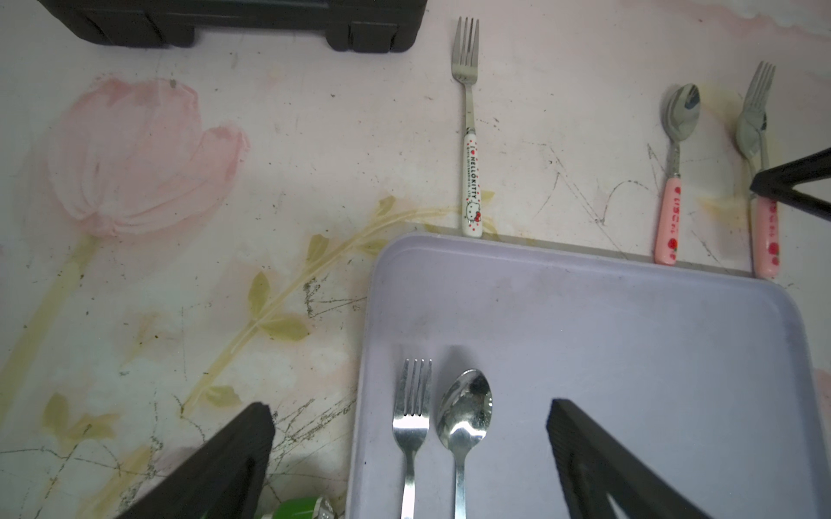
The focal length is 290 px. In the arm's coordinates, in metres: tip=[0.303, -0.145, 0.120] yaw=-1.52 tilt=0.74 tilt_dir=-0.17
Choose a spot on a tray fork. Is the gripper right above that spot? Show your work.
Tray fork: at (412, 423)
Spot straight below the gripper: (381, 376)
Offset right in the picture: about 0.020 m
Offset up in the picture: about -0.026 m
Picture right, in the arm's axes = (cos(yaw), sin(yaw)) = (cos(-1.52), sin(-1.52)) = (0.051, -0.999)
Picture up, in the arm's axes = (-sin(yaw), cos(yaw)) = (0.999, 0.051)
Move = offset right * picture right + offset up * picture up = 0.020 * (0.051, -0.999) + (-0.026) * (0.999, 0.051) = (-0.025, -0.021) m
Target = tip + move = (0.303, -0.145) + (-0.025, -0.021) = (0.278, -0.166) m
Distance to move = sqrt((-0.025)^2 + (-0.021)^2) = 0.033 m
Lined up (within 0.02 m)? 0.033 >= 0.02, so no
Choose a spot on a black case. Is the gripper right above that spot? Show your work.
Black case: at (224, 17)
Spot straight below the gripper: (381, 376)
Offset right in the picture: about -0.109 m
Offset up in the picture: about 0.212 m
Picture right, in the arm's axes = (cos(yaw), sin(yaw)) = (cos(-1.52), sin(-1.52)) = (0.051, -0.999)
Picture up, in the arm's axes = (-sin(yaw), cos(yaw)) = (0.999, 0.051)
Move = offset right * picture right + offset up * picture up = -0.109 * (0.051, -0.999) + 0.212 * (0.999, 0.051) = (0.206, 0.120) m
Target = tip + move = (0.303, -0.145) + (0.206, 0.120) = (0.509, -0.025) m
Distance to move = sqrt(0.206^2 + 0.120^2) = 0.238 m
Lined up (within 0.02 m)? 0.238 >= 0.02, so no
